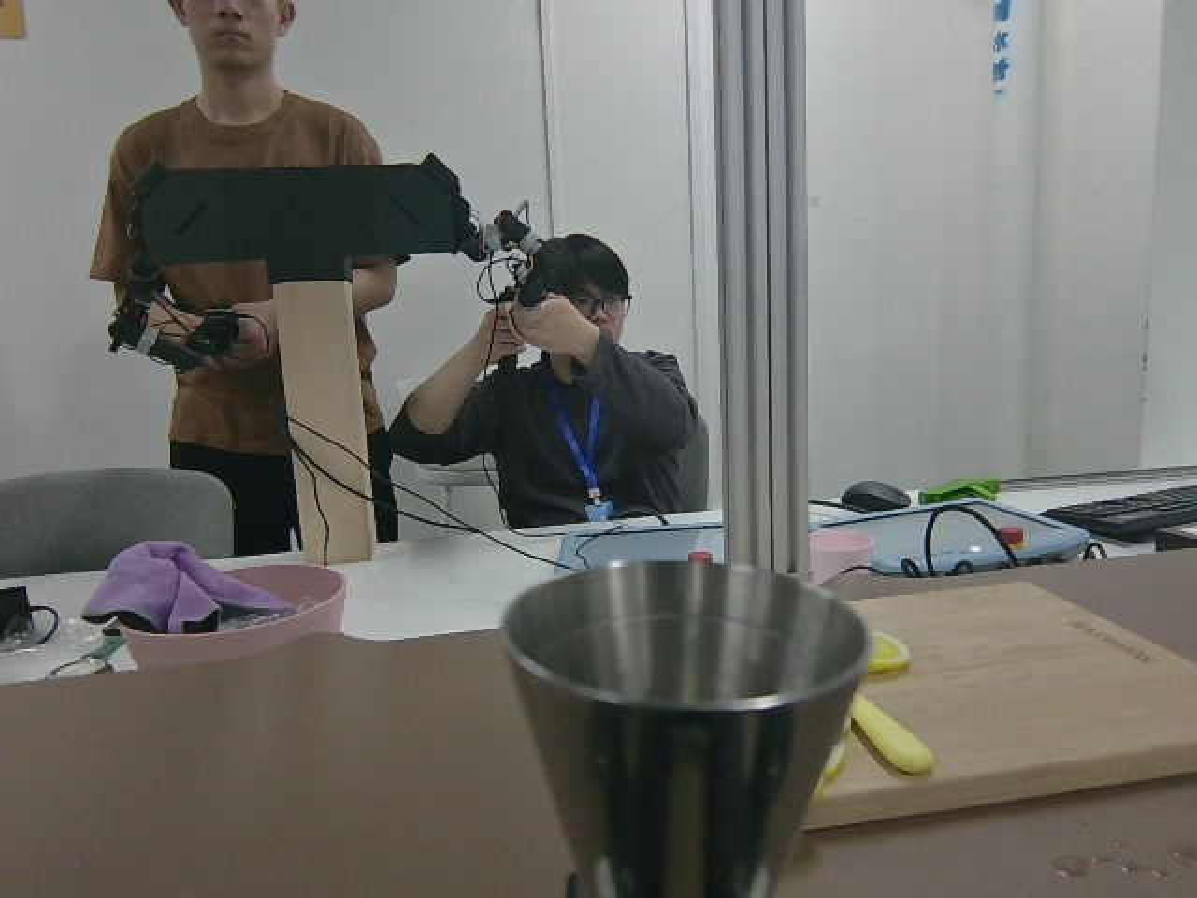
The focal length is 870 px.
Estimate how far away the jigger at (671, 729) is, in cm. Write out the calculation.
Real span ≈ 6.7 cm
Endpoints: (532, 729), (840, 729)
Apparent span = 840 − 532 = 308 px
Distance = focal length × real span ÷ apparent span = 870 × 6.7 ÷ 308 = 18.9 cm
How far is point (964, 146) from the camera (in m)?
2.58
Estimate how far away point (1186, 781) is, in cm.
42.6
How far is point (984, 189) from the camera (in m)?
2.53
